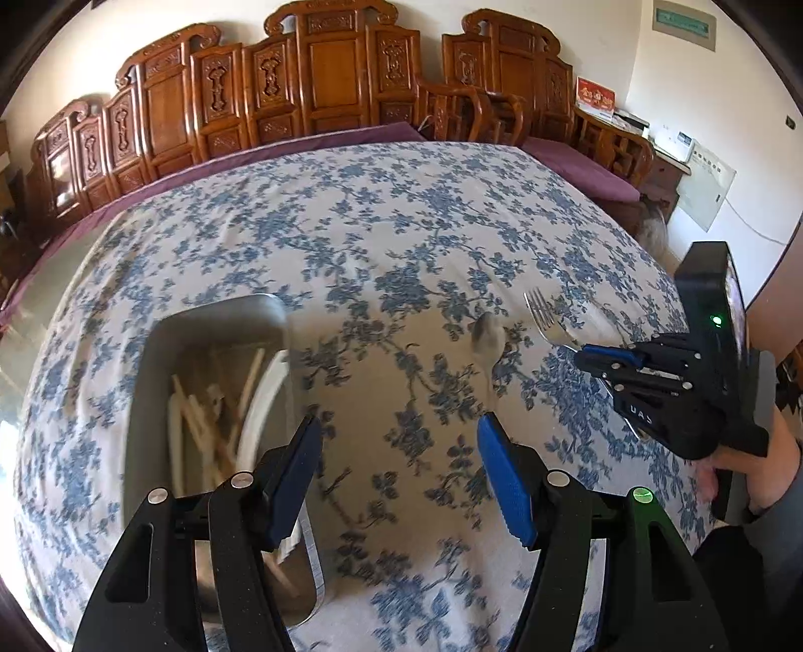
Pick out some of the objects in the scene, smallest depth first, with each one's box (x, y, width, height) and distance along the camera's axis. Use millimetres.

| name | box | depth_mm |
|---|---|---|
| wooden chopstick | [172, 374, 32, 78] | 179 |
| white plastic utensil | [168, 393, 17, 104] | 186 |
| white plastic utensil | [236, 350, 54, 121] | 190 |
| wooden chopstick | [227, 348, 38, 108] | 208 |
| gray metal tray | [122, 294, 202, 332] | 217 |
| metal spoon | [471, 311, 35, 100] | 255 |
| metal fork | [524, 287, 124, 153] | 263 |
| purple seat cushion | [521, 137, 119, 66] | 796 |

